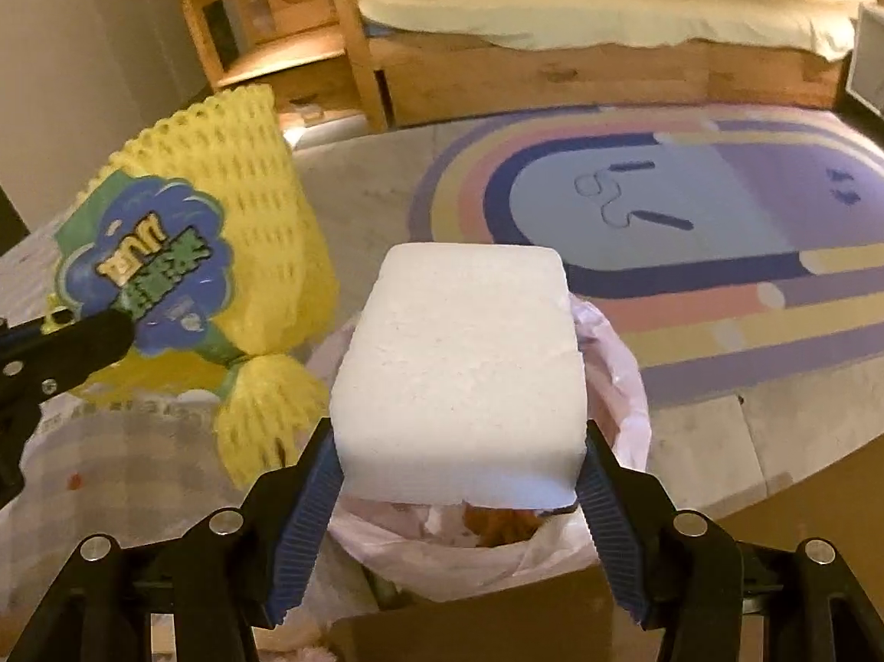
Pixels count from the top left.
Teleop here, how wide is the white foam block so I can set the jaws, in centimeters? 6.4
What's the distance from my viewpoint to the white foam block, in centimeters? 11.6
